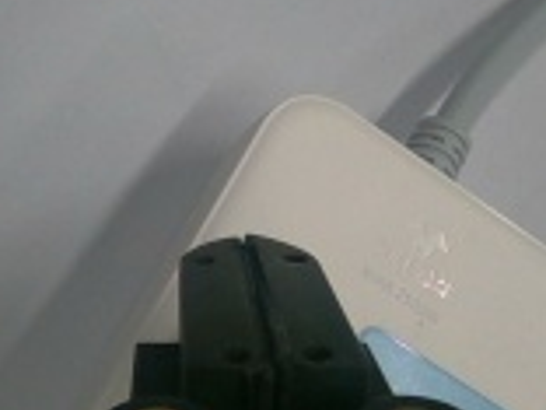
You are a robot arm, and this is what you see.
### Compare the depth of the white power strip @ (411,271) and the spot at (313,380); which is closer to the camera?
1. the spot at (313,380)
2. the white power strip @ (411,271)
1. the spot at (313,380)

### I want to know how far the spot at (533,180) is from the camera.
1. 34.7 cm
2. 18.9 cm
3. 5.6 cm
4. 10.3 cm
2. 18.9 cm

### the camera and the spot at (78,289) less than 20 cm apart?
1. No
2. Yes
2. Yes

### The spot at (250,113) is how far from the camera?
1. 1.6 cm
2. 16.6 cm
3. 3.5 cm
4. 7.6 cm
2. 16.6 cm

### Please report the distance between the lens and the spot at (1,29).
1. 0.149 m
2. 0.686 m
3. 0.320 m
1. 0.149 m

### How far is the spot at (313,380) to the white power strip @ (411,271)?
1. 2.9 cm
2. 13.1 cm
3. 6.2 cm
3. 6.2 cm

